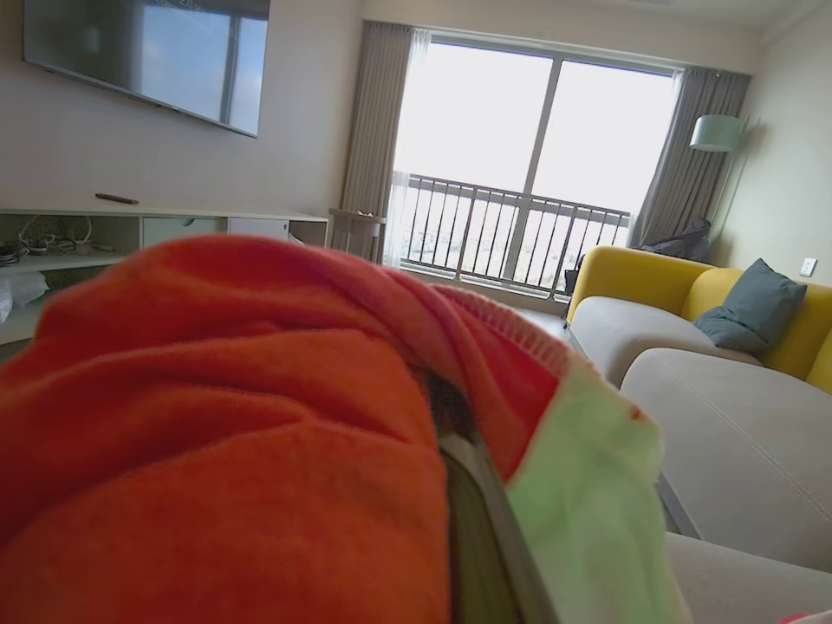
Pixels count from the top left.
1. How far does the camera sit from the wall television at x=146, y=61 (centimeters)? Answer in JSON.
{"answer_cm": 159}
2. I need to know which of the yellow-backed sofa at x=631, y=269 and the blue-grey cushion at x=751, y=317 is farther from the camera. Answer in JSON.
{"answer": "yellow-backed sofa"}
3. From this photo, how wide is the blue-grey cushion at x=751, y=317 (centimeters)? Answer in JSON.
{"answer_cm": 33}
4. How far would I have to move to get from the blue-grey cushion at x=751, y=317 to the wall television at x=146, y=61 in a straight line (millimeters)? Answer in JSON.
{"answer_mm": 2454}
